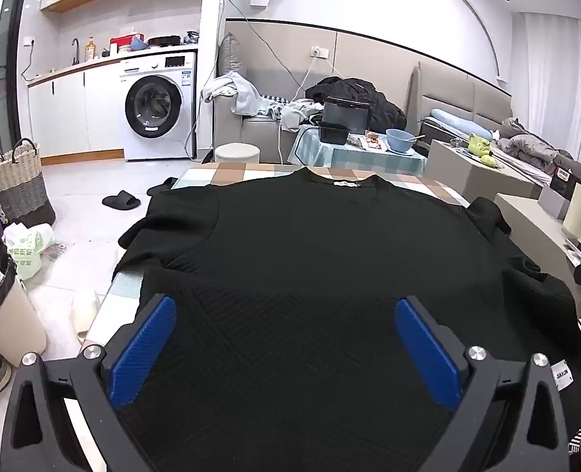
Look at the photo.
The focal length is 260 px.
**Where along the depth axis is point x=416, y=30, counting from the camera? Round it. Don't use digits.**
two hundred thirty centimetres

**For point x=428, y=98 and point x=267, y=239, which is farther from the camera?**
point x=428, y=98

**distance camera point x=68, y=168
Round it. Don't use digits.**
two hundred centimetres

